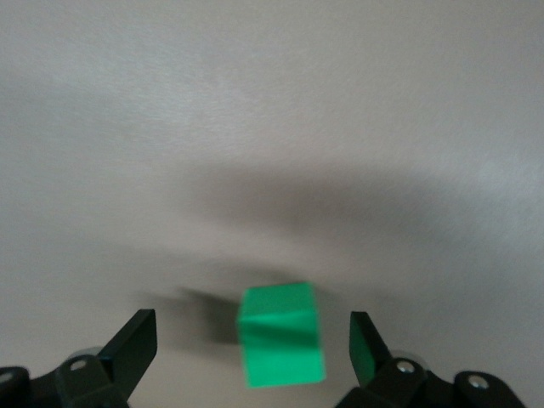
- left or right the green cube: right
